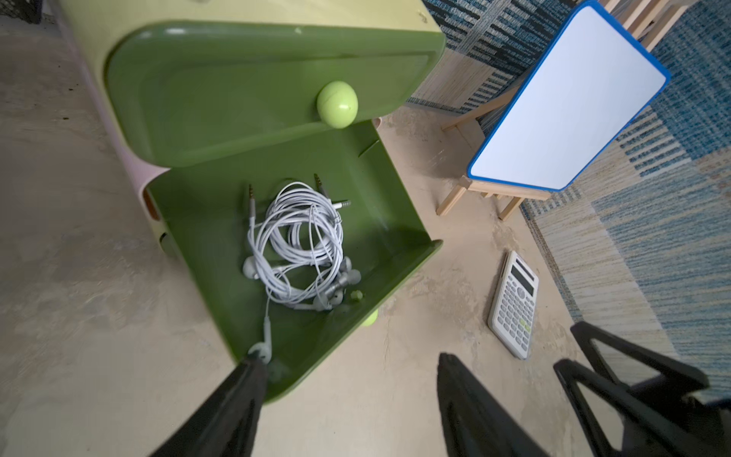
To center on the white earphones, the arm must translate left.
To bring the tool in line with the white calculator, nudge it right.
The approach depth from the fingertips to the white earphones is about 5 inches.
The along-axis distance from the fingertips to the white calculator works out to 10 inches.
